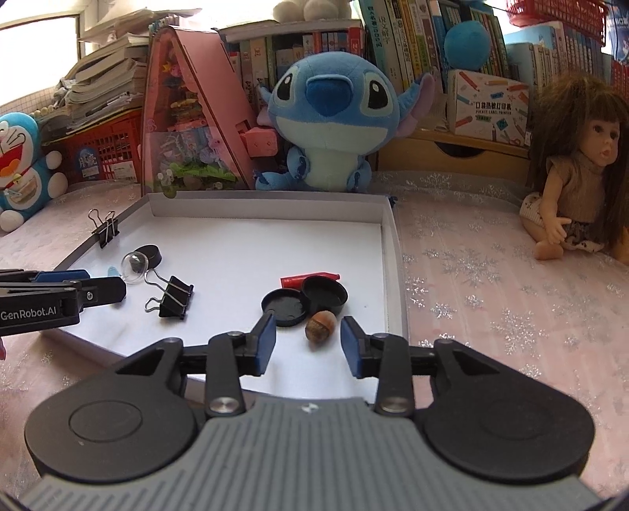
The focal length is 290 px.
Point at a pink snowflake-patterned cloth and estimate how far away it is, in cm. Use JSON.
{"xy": [491, 283], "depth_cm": 22.4}
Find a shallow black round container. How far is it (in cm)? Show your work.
Position in the image: (325, 295)
Edge pixels: (304, 295), (347, 295)
Span in pixels = 347 - 304 = 43 px
True span ≈ 3.1 cm
Depth = focal length * true span / span in pixels = 290 * 3.1 / 43 = 20.9 cm
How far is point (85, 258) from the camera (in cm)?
24.0
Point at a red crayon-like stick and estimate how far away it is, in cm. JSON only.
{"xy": [293, 282], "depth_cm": 22.3}
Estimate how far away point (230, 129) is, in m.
0.33
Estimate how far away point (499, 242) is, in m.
0.28
